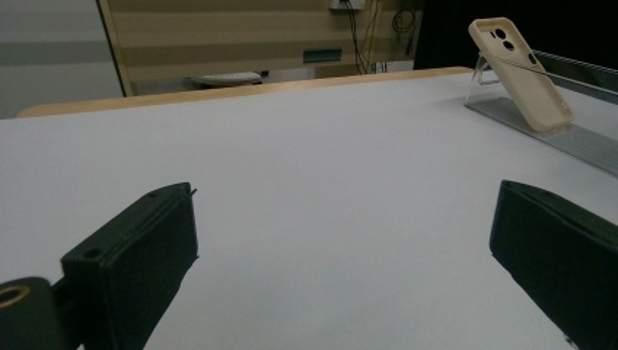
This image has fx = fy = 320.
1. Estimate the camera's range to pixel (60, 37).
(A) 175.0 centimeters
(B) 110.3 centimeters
(B) 110.3 centimeters
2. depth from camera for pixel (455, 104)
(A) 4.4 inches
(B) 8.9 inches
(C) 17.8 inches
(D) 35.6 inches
(C) 17.8 inches
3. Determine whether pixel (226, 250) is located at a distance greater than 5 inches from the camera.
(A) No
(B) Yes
(B) Yes
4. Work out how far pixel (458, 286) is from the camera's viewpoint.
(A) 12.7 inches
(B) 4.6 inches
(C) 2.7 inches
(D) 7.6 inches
(D) 7.6 inches
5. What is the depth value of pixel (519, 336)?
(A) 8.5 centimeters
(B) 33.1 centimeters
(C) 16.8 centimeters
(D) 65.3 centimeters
(C) 16.8 centimeters
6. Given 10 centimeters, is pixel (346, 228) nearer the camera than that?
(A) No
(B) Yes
(A) No
